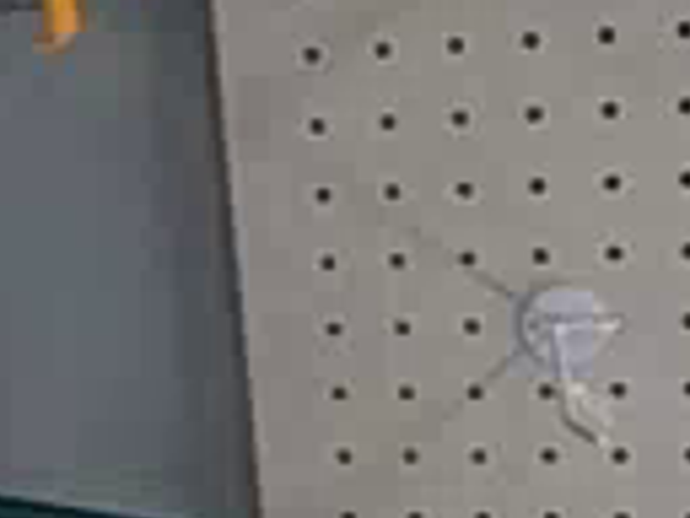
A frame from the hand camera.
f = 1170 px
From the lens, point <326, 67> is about 18 in away.
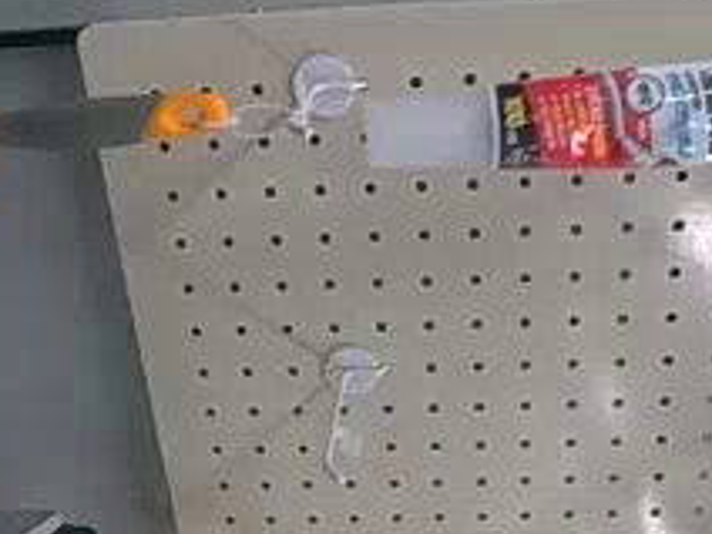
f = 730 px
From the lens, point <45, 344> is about 20 in away.
